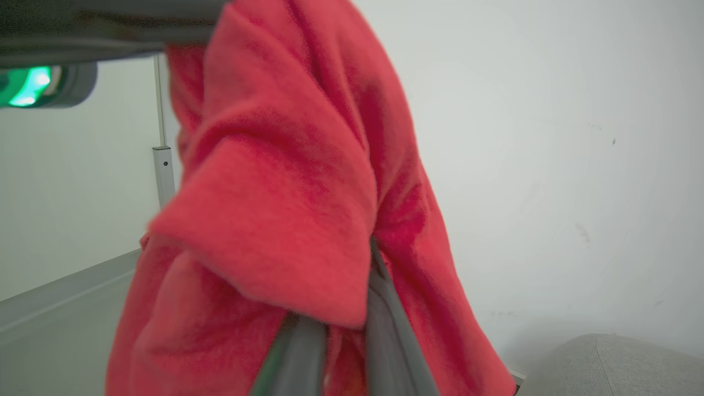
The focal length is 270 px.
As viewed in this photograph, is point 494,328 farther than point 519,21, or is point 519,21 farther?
point 494,328

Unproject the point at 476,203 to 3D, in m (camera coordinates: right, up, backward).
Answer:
(0.260, 0.032, -0.555)

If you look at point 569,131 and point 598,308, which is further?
point 598,308

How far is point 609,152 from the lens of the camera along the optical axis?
427 mm

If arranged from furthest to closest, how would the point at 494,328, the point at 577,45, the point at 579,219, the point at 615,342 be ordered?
1. the point at 494,328
2. the point at 579,219
3. the point at 577,45
4. the point at 615,342

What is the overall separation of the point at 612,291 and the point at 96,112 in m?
1.16

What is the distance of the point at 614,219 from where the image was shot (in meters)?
0.45

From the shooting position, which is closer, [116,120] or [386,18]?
[386,18]

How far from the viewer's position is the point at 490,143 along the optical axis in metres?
0.51

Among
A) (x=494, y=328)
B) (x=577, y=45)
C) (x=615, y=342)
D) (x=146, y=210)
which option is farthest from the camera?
(x=146, y=210)

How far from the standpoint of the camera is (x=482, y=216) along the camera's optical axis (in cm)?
55.7

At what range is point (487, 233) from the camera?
0.56m

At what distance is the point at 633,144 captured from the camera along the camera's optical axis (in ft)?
1.34

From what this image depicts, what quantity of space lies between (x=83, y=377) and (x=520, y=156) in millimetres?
1011

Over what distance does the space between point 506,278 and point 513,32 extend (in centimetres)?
46.7

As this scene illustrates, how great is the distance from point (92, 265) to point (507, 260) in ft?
3.32

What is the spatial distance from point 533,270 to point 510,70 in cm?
38.7

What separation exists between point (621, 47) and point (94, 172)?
1.08 m

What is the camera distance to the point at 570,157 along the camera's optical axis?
45.6 cm

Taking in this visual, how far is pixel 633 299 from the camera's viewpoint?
18.55 inches

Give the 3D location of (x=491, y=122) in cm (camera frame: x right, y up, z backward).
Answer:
(26.3, 18.0, -49.8)

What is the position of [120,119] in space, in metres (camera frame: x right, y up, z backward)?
(-0.573, 0.247, -0.648)

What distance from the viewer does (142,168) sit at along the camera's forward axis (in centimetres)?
72.3
